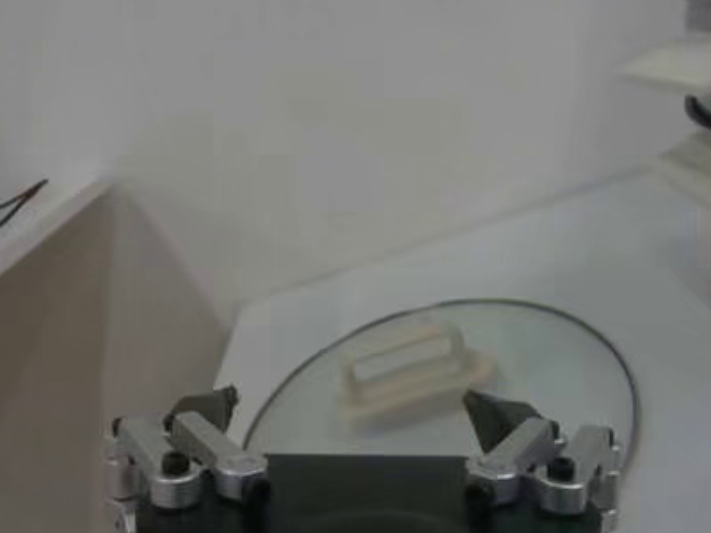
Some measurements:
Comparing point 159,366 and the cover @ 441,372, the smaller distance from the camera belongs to the cover @ 441,372.
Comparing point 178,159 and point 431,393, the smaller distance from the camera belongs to point 431,393.
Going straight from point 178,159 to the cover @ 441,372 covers 39 centimeters.
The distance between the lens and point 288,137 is 62 centimeters.
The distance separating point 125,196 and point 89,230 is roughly 6 centimeters.
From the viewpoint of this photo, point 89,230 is 67 centimeters away.
